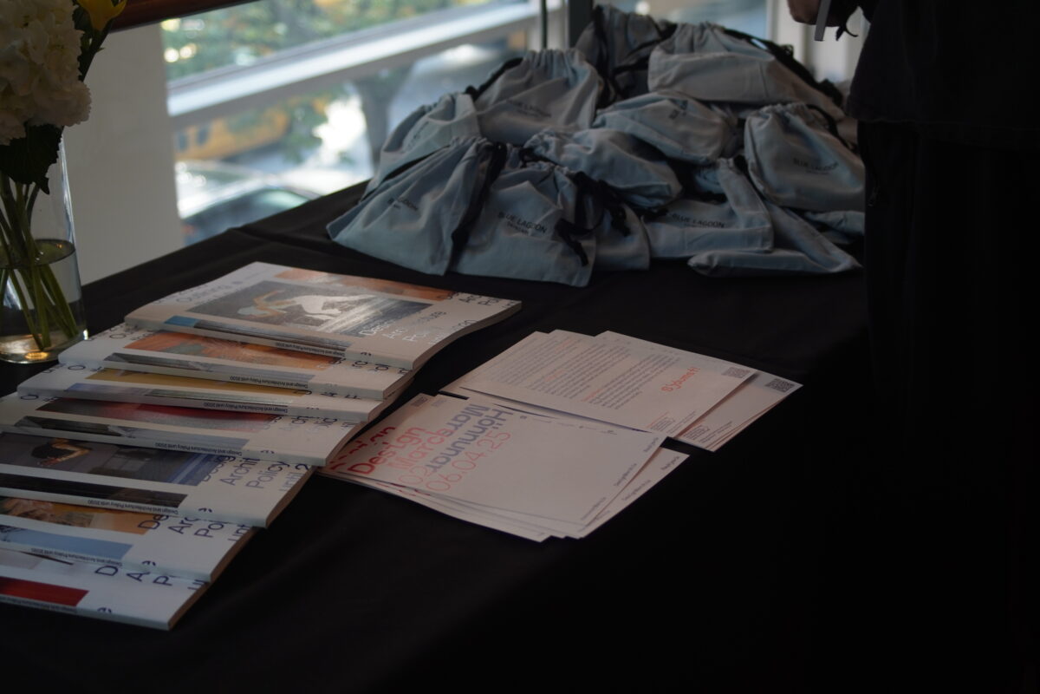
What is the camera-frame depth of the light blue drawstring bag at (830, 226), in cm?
141.3
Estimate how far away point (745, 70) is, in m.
1.613
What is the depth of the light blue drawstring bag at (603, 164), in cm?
144.3
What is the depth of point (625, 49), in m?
1.811
